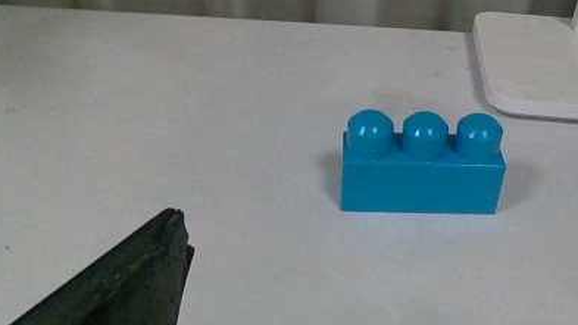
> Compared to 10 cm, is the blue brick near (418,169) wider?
No.
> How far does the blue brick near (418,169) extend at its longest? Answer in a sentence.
A ruler laid along the blue brick near (418,169) would read about 9.4 cm.
